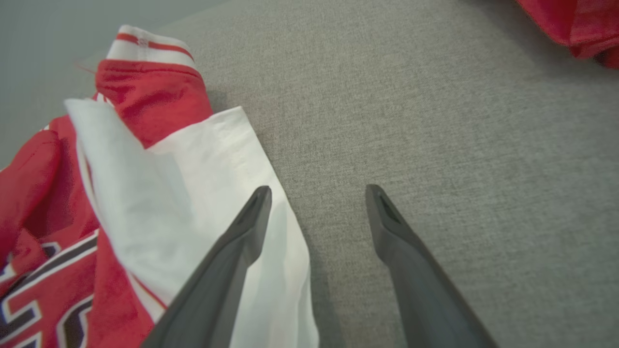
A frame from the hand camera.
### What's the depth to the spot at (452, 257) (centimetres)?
9.0 cm

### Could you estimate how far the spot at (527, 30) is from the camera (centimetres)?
13.4 cm

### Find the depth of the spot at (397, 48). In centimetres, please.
15.0 cm

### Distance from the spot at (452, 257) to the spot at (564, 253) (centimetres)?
3.9 cm

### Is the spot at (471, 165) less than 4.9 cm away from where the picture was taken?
No

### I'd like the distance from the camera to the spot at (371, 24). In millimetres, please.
169 mm

